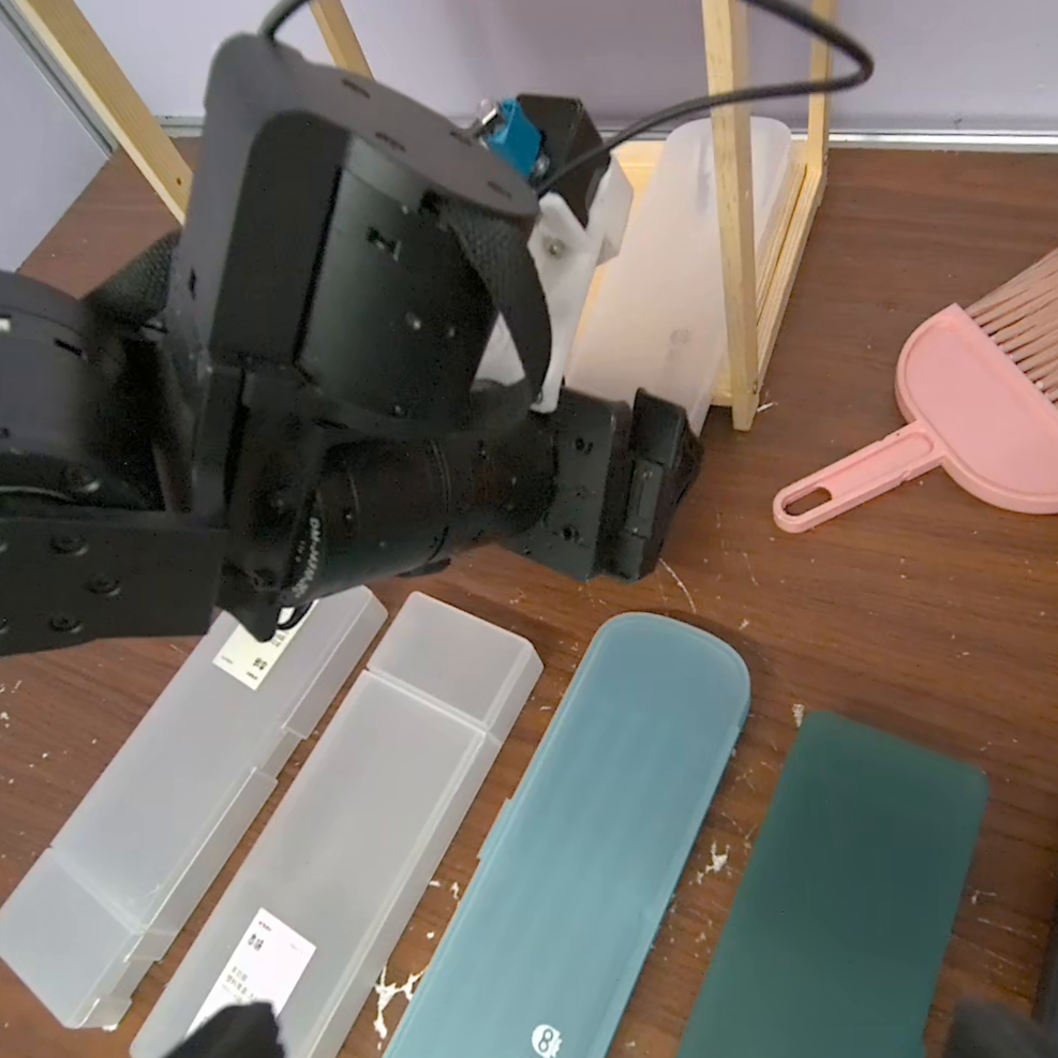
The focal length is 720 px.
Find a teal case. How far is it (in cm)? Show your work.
Pixel: (504, 1033)
Opposite edges: (475, 874), (648, 948)
Apparent span = √((648 - 475)² + (948 - 874)²) = 188 px
True span ≈ 7.6 cm
Distance from the camera = focal length × true span / apparent span = 720 × 7.6 / 188 = 29.1 cm
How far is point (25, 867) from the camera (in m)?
0.376
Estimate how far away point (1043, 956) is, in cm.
25.7
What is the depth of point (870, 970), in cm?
24.8
